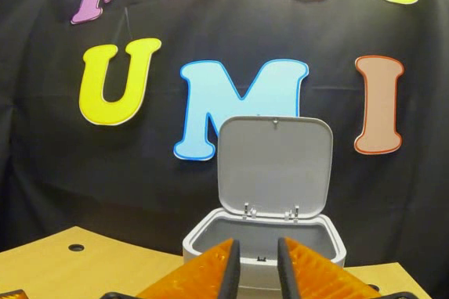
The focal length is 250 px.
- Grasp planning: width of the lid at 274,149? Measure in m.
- 0.197 meters
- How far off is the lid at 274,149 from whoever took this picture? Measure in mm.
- 416 millimeters
